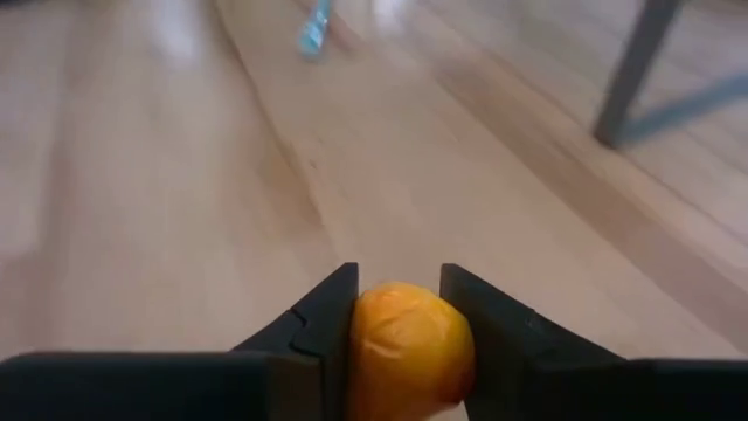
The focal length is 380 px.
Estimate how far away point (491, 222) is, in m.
0.181
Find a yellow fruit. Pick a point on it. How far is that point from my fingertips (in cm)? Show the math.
Where the fingertips would meet: pixel (408, 277), depth ≈ 10.9 cm
Yellow fruit: pixel (411, 338), depth ≈ 7.5 cm
Ahead = object depth - fingertip depth = 7.5 - 10.9 = -3.4 cm
Right of the fingertips ≈ -0.3 cm
Down from the fingertips ≈ 0.6 cm
Straight-line distance = √(ahead² + right² + down²) = √((-3.4)² + (-0.3)² + 0.6²) = 3.5 cm
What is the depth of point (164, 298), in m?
0.171
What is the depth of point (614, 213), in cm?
17.8
